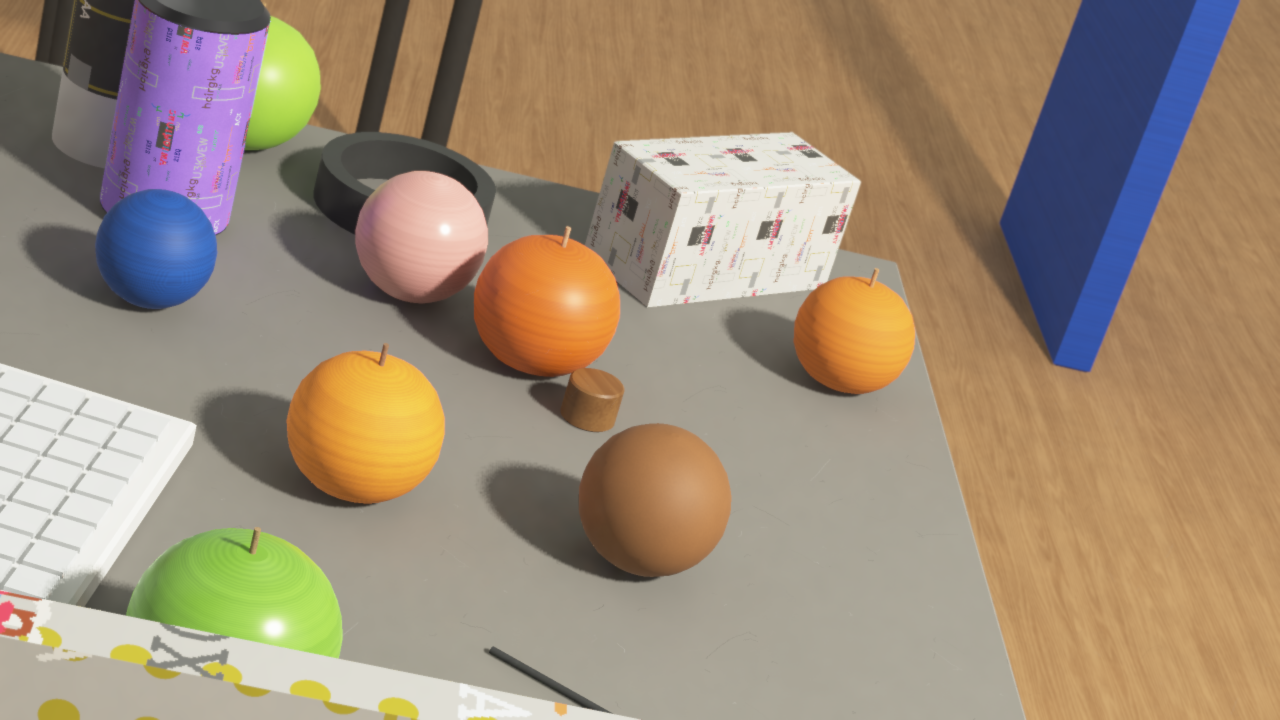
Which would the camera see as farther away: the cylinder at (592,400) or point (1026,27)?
point (1026,27)

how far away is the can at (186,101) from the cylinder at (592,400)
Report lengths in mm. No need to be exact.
247

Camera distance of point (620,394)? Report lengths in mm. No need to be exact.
1139

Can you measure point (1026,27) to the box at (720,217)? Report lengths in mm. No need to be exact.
2931

